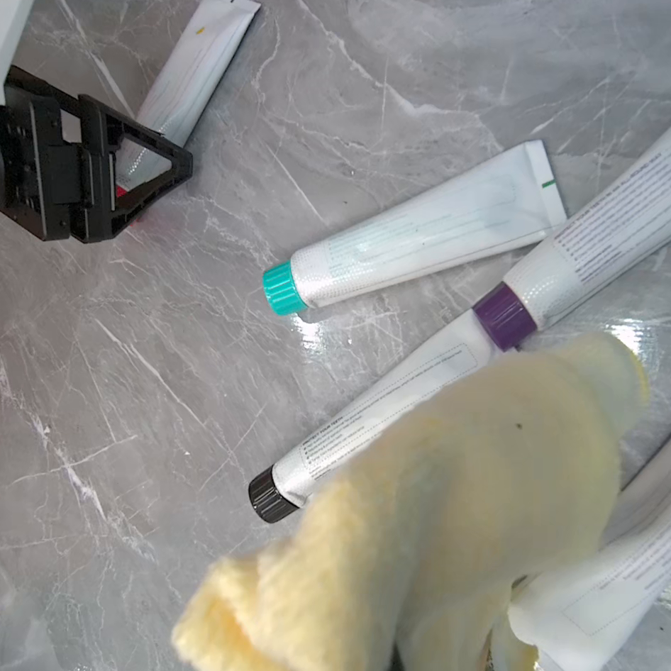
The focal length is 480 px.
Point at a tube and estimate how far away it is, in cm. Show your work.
Position in the image: (490, 211)
Endpoints: (277, 313), (554, 180)
Size in pixels = sqrt((554 - 277)^2 + (313 - 180)^2) = 307 px
Actual size: about 15.9 cm
Distance from the camera = focal length * actual size / size in pixels = 480 * 15.9 / 307 = 24.9 cm
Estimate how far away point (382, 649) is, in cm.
7.6
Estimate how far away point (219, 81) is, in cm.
32.5
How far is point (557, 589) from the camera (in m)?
0.216
